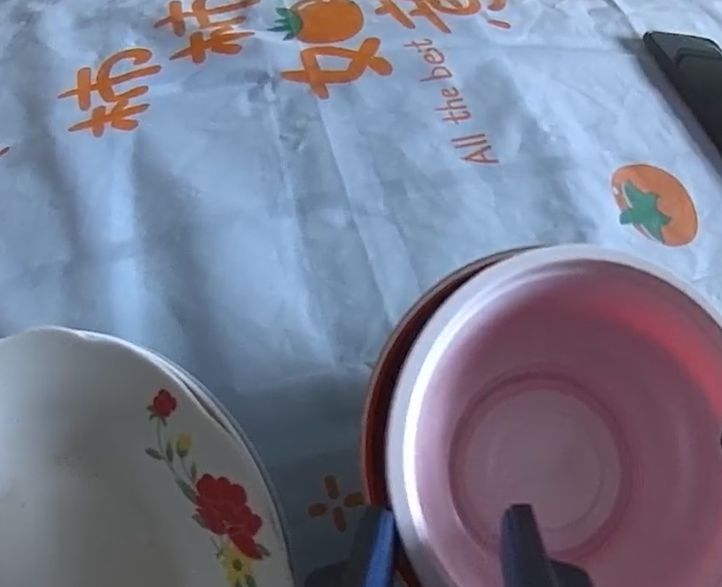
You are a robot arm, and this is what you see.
Estimate the real-world distance between point x=254, y=486 and point x=15, y=185. A rough figure will do. 0.22 m
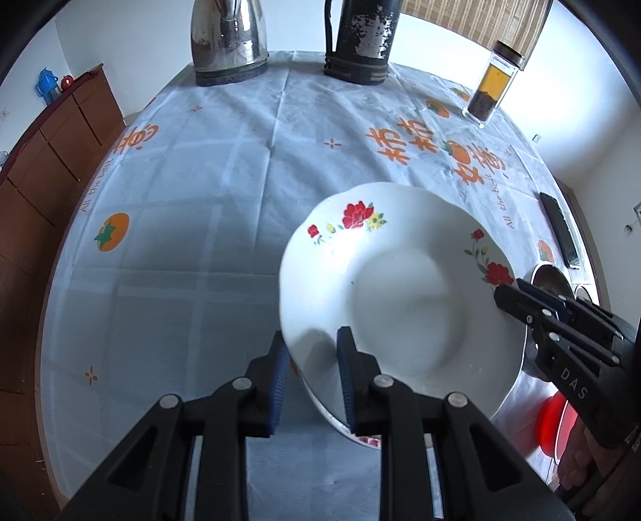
Estimate the real-world distance between point x=362, y=339 and point x=364, y=152. A rough figure will do. 0.24 m
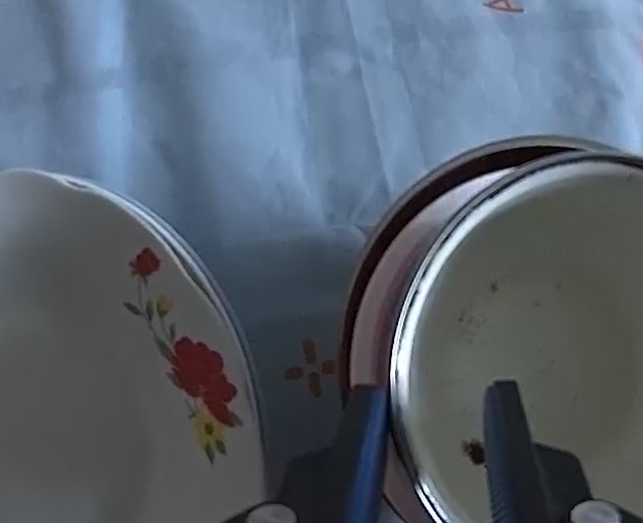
Estimate the real-world distance between point x=475, y=398 and point x=60, y=382. A rough figure will do. 0.14 m
